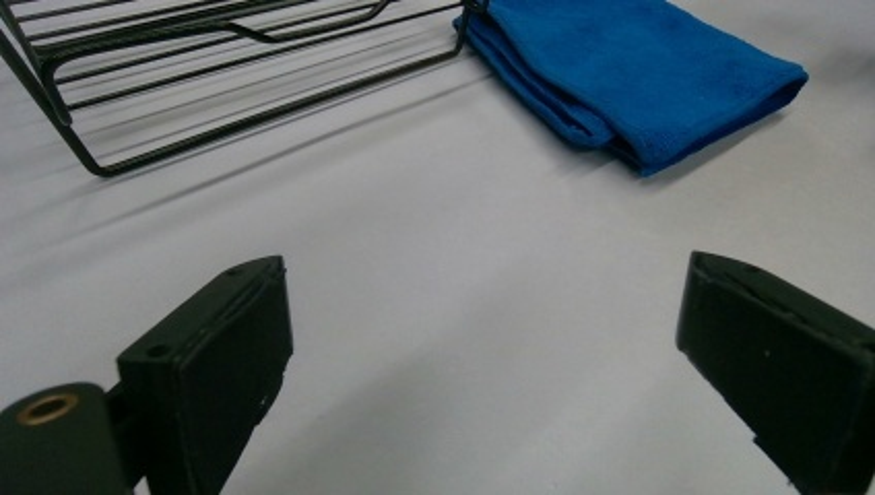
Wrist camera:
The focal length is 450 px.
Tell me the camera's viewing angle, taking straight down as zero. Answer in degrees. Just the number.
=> 38
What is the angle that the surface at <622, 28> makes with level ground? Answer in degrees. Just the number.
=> 2
